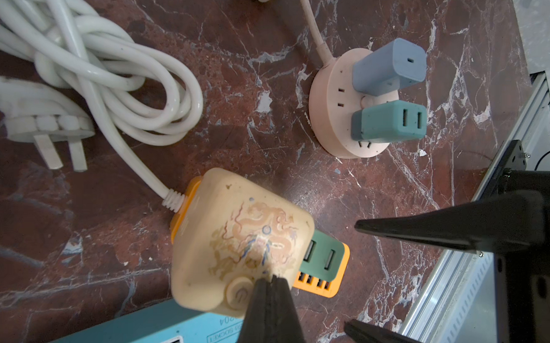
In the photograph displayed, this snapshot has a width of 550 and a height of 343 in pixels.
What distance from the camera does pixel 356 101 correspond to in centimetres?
20.4

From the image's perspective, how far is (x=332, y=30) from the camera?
22.5 cm

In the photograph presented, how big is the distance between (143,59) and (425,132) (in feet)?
0.691

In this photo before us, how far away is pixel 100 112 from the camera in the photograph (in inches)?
4.64

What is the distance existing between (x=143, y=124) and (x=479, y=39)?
52.7 cm

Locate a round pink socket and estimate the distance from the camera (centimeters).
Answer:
[339,114], 19.5 centimeters

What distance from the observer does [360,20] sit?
24.3 centimetres

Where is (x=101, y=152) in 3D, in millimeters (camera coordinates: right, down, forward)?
(-119, -12, 141)

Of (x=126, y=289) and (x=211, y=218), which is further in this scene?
(x=126, y=289)

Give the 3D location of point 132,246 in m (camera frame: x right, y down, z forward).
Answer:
(-0.104, 0.052, 0.151)

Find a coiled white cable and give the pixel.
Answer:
(102, 66)

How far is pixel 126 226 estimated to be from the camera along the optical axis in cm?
14.9

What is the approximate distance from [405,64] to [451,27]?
261mm

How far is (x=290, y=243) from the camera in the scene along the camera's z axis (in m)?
0.102

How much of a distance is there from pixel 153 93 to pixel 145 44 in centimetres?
3.3

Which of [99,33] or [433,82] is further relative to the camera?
[433,82]

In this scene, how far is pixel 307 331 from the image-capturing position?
223 mm

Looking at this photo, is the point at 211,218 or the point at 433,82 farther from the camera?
the point at 433,82

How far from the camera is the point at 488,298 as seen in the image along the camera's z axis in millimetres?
400
